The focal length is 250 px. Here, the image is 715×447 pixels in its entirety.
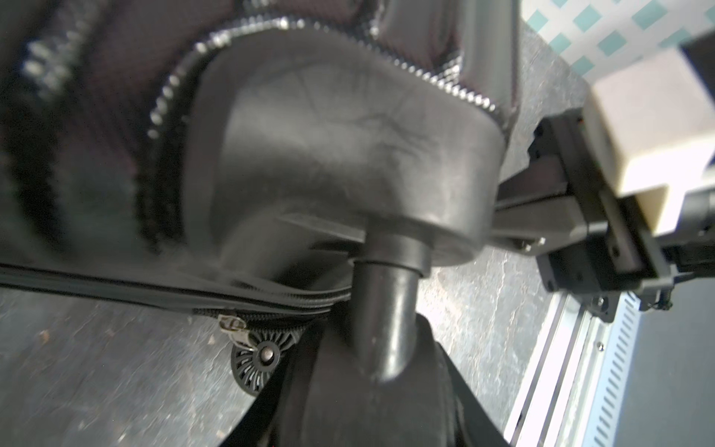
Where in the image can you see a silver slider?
(232, 323)

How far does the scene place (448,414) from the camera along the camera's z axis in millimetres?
55

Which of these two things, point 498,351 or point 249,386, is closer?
point 249,386

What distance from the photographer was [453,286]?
0.286 m

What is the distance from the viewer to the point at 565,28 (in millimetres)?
455

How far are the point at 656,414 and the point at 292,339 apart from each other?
1.568 feet

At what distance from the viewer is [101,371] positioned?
185 millimetres

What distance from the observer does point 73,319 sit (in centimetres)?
18.8

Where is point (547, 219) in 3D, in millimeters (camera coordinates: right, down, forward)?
(103, 1, 137)

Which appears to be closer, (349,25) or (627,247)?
(349,25)

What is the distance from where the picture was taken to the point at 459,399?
0.065m

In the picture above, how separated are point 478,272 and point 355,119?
0.300 meters

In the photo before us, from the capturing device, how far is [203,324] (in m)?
0.209

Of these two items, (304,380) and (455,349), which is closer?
(304,380)

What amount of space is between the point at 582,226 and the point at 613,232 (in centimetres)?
1.6

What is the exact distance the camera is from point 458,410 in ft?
0.201

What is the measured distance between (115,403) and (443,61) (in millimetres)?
284

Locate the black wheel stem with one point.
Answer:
(383, 322)

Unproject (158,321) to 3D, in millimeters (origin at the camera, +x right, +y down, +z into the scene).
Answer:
(-163, 78, 202)
